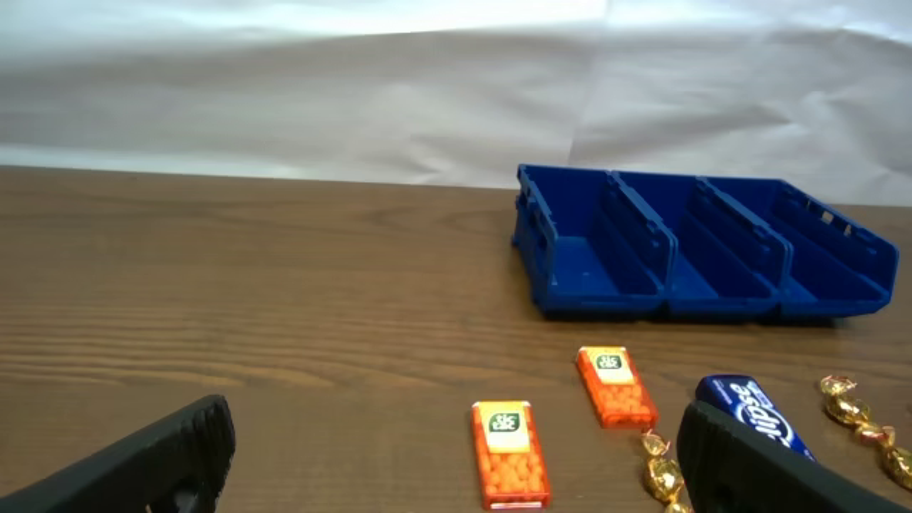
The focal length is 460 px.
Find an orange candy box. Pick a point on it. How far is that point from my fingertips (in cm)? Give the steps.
Where the fingertips would meet: pixel (447, 428), depth: about 9.6 cm
Orange candy box: pixel (508, 449), depth: about 27.1 cm
Forward = object depth - fingertip depth = 27.1 - 9.6 = 17.5 cm
Right of the fingertips: about 3.6 cm
Down from the fingertips: about 7.7 cm
Straight-line distance = sqrt(forward^2 + right^2 + down^2) = sqrt(17.5^2 + 3.6^2 + 7.7^2) = 19.5 cm
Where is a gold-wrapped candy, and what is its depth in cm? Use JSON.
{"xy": [847, 408], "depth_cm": 32.0}
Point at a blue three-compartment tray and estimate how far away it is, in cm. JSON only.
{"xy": [647, 244], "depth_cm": 39.5}
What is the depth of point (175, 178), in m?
0.580
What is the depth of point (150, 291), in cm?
38.8
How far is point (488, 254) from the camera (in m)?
0.485
